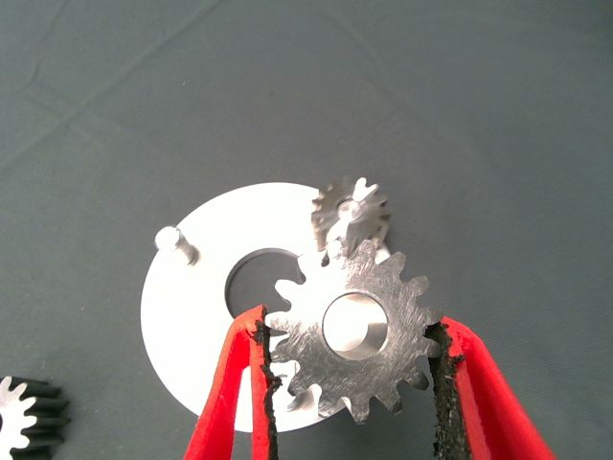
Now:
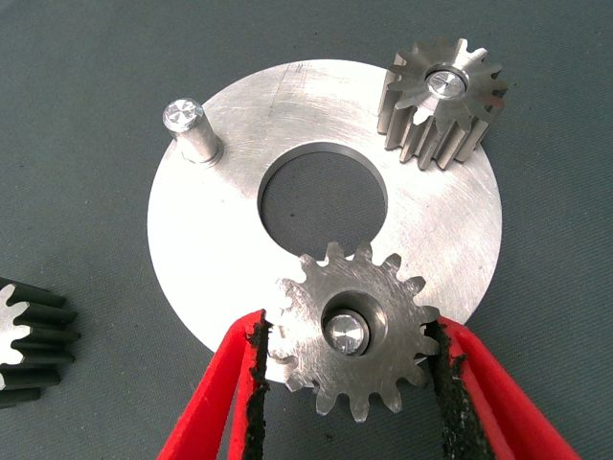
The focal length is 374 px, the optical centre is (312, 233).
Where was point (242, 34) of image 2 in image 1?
[211, 164]
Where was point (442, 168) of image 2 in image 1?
hidden
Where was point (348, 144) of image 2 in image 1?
[289, 248]
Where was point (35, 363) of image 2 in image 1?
[35, 446]
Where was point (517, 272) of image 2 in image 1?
hidden
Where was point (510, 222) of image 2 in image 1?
hidden
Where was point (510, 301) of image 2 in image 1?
hidden
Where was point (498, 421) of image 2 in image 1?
on the gripper
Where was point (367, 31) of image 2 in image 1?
[308, 158]
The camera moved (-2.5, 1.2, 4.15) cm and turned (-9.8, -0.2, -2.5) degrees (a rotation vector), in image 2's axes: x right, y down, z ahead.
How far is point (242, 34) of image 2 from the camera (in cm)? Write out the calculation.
In image 1: (211, 164)
Lens distortion: small
Corrected for the turn = (211, 164) rotated by (9.8, 0.2, 2.5) degrees = (212, 90)
Shift in y = 90 − 34 = 56 px
Pixels from centre = 90 − 233 = -143 px
Depth = (focal length × move down − pixels from centre × move ahead) / shift = (374 × 1.2 − (-143) × 4.15) / 56 = (448.8 − (-593.45)) / 56 = 1042.25 / 56 = 18.6 cm
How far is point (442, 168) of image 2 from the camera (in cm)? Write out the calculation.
In image 1: hidden, so can't triangulate
Depth ≈ 13.7 cm
